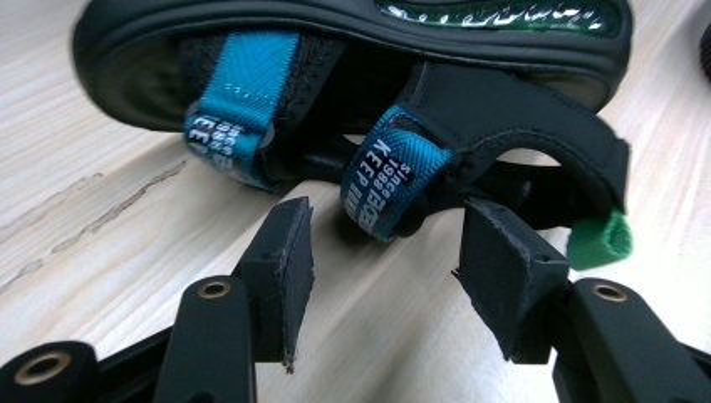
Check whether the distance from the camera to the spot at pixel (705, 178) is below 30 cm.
yes
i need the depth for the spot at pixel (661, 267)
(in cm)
14
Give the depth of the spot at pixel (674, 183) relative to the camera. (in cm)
16
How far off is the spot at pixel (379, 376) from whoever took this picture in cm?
12
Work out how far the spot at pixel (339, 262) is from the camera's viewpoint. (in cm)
14
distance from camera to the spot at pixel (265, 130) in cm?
12
